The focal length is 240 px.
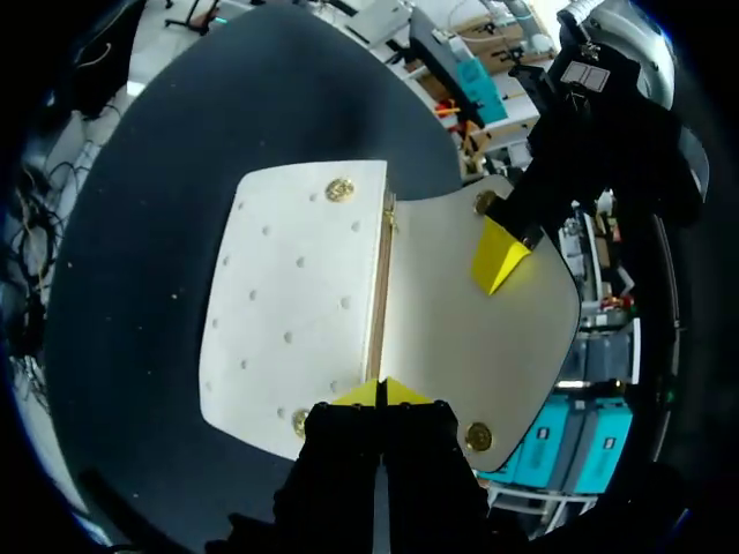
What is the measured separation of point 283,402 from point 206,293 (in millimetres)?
129

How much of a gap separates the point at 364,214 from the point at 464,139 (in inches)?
138.13

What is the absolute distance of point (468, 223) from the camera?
0.158m

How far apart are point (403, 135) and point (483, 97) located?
982 mm

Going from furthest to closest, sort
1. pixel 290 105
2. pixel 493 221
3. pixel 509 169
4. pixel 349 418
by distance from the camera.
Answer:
pixel 509 169 → pixel 290 105 → pixel 493 221 → pixel 349 418

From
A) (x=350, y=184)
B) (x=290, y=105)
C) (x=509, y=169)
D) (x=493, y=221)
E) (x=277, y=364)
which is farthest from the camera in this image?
(x=509, y=169)

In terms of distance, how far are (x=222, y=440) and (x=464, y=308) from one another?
0.830 ft

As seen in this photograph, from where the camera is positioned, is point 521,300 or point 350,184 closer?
point 521,300

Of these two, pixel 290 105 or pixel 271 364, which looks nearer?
pixel 271 364

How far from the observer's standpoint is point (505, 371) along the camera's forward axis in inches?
4.69

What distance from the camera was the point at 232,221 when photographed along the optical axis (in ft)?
0.579

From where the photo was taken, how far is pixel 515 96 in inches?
80.98

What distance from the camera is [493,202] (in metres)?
0.117

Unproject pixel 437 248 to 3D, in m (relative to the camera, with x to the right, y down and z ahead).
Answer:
(0.040, -0.028, 0.176)

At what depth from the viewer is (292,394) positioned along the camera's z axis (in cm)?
13.2

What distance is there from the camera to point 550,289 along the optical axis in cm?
10.9

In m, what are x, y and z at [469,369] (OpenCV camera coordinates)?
(0.053, 0.050, 0.137)

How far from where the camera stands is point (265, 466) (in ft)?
0.637

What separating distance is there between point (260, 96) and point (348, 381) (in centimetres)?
33.9

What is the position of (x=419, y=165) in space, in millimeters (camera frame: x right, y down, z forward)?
(80, -260, 474)

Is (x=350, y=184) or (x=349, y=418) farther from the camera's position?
(x=350, y=184)

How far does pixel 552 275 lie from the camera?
10.9 cm
